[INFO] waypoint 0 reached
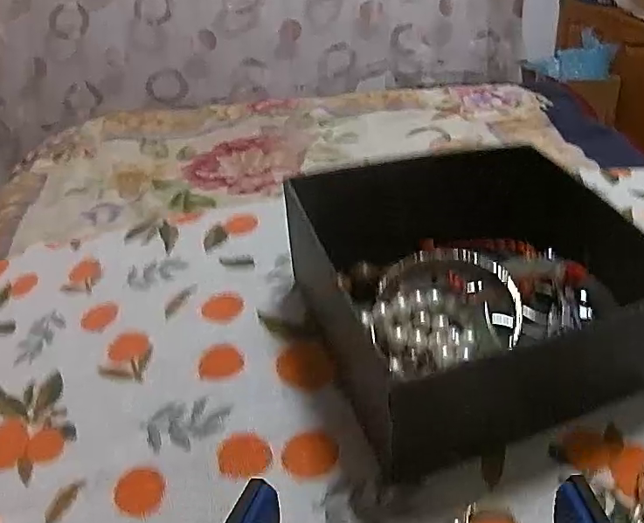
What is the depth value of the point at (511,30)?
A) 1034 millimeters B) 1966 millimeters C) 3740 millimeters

B

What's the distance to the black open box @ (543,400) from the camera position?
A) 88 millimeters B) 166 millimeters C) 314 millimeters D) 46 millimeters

B

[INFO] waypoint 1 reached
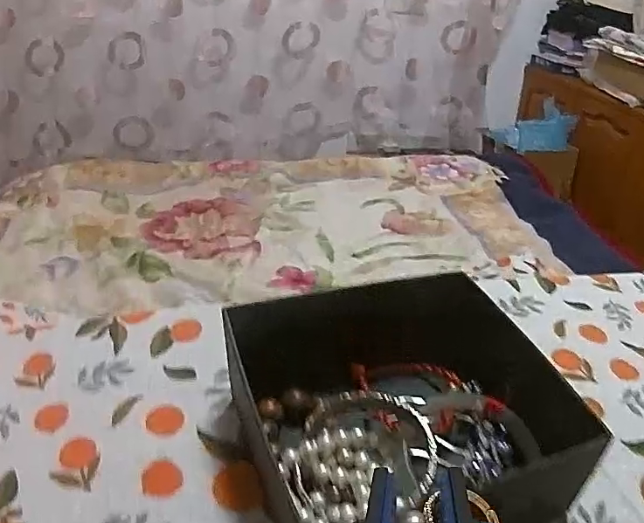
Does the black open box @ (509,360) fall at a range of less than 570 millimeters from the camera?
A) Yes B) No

A

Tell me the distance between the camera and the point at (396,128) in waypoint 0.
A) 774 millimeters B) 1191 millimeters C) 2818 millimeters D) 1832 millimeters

B

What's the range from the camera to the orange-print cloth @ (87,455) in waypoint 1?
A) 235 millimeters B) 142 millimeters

A

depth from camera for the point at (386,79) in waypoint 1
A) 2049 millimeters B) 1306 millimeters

A

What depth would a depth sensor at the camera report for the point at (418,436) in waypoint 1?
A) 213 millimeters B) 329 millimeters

A

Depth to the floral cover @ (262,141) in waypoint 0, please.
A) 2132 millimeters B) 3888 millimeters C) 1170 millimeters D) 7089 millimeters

C

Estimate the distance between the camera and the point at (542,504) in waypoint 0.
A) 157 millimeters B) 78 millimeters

A

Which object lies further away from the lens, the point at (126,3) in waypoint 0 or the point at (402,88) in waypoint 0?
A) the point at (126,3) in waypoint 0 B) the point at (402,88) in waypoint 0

B

